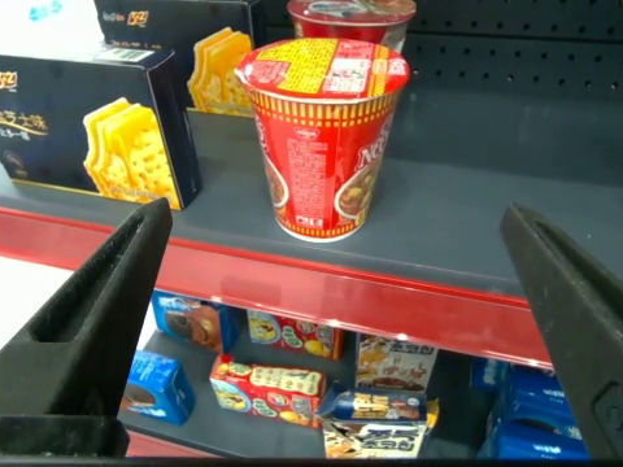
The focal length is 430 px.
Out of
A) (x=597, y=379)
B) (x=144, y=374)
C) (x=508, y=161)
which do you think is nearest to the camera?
(x=597, y=379)

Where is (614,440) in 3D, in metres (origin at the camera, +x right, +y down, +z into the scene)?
(0.056, 0.039, 0.079)

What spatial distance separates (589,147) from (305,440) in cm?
46.3

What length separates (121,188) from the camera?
11.85 inches

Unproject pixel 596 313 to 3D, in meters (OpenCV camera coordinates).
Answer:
(0.058, 0.016, 0.086)

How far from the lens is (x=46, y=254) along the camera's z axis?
315mm

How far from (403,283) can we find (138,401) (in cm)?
46.2

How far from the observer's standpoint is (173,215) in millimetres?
298

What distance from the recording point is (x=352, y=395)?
0.471m

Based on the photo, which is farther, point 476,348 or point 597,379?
point 476,348

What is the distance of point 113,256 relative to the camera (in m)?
0.100

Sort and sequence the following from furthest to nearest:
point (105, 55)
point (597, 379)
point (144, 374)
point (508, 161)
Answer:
point (144, 374)
point (508, 161)
point (105, 55)
point (597, 379)

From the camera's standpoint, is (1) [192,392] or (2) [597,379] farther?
(1) [192,392]

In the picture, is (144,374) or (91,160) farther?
(144,374)

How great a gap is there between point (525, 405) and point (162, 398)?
17.32 inches

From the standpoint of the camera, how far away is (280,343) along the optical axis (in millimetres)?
660

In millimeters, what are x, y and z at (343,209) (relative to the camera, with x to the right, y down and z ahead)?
(20, -15, 263)

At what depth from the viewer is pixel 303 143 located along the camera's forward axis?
0.750 ft

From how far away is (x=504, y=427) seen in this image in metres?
0.466

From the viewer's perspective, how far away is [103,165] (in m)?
0.290

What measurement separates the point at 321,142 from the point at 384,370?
17.41 inches

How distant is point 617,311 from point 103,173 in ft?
0.985

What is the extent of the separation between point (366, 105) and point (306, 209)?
7.6 cm
